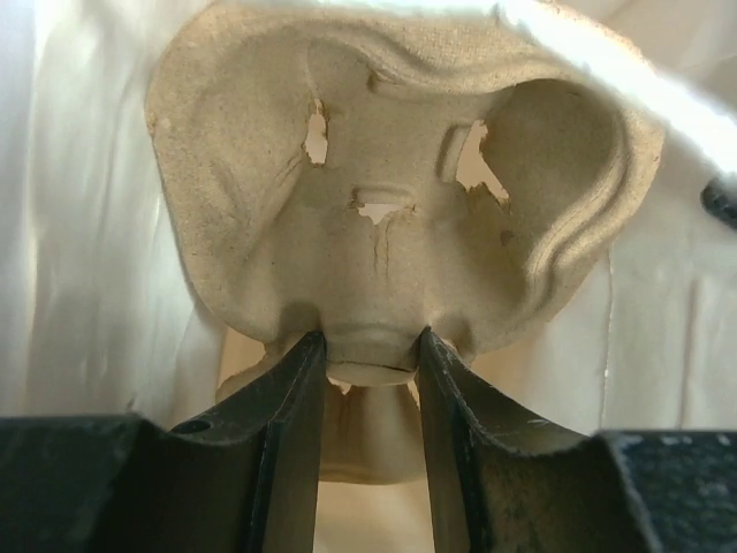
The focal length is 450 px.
**Distance from camera: which is greater, the surface at 233,130 or the surface at 343,471? Reply in plain English.**
That's the surface at 343,471.

**Depth of the surface at 331,228 from the viewer, in mm? Reply in plain English.**
141 mm from the camera.

**Distance of the surface at 450,203 from the lens, in mm? Reply in plain English.**
Around 142 mm.

